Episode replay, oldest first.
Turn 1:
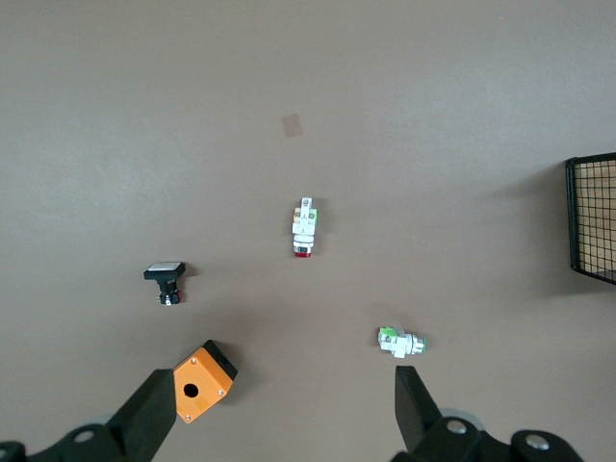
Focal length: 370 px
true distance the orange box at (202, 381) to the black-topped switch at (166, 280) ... 151 millimetres
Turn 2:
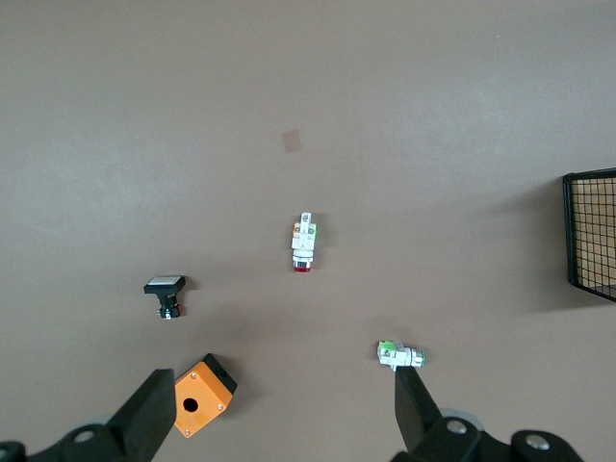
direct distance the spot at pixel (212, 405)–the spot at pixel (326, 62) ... 502 millimetres
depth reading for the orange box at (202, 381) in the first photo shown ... 515 millimetres
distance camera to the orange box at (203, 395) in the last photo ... 516 millimetres
